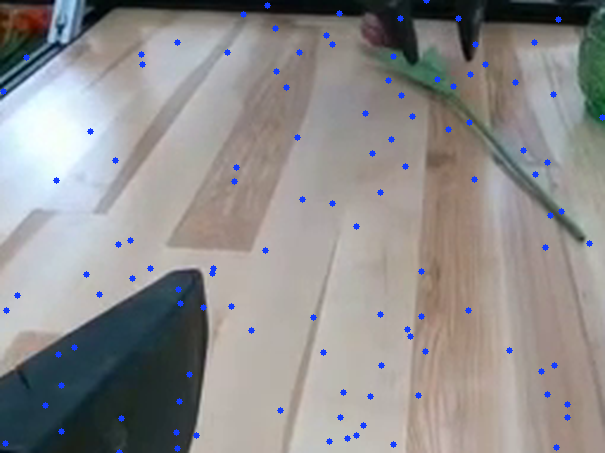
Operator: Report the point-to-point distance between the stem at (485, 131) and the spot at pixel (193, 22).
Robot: roughly 347 mm
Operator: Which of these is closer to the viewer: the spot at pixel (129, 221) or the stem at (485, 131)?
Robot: the spot at pixel (129, 221)
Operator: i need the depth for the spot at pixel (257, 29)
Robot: roughly 718 mm
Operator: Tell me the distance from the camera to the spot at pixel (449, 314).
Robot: roughly 362 mm
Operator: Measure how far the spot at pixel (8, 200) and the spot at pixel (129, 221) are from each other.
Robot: roughly 82 mm
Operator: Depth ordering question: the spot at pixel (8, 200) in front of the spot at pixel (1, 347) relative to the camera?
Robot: no
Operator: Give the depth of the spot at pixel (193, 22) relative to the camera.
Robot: roughly 743 mm
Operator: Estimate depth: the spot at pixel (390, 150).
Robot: roughly 505 mm
